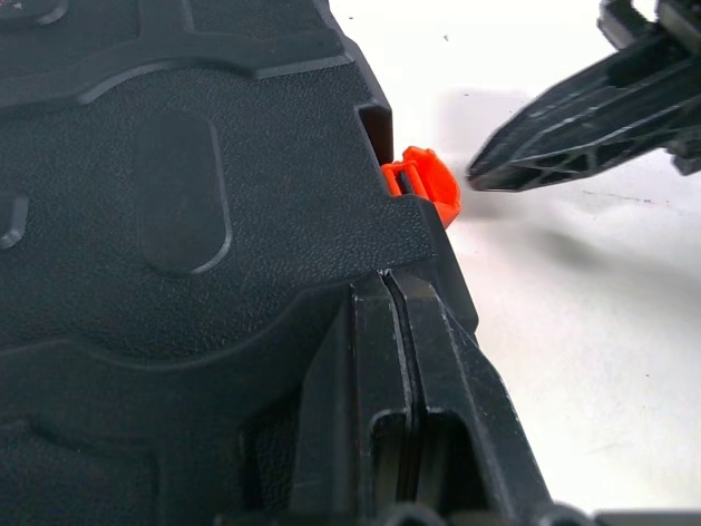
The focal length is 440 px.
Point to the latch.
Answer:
(428,186)

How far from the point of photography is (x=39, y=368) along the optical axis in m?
0.09

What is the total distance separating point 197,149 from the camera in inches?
4.68

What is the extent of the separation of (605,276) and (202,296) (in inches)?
6.06

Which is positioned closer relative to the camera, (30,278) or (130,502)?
(130,502)

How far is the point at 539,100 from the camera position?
0.484ft

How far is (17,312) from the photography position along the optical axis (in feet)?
0.32

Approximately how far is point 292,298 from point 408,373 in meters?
0.04

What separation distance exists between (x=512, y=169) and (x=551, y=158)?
13 millimetres

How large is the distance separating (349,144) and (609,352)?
0.12 metres

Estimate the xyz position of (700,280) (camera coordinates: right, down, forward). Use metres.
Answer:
(0.140, 0.007, 0.174)

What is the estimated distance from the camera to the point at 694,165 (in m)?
0.17

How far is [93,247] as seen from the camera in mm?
103

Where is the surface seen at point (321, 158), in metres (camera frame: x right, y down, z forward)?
(-0.008, -0.028, 0.118)

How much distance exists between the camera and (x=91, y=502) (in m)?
0.08

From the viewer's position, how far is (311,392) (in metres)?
0.06

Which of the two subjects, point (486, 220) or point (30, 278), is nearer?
point (30, 278)

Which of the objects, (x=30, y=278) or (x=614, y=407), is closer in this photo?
(x=30, y=278)
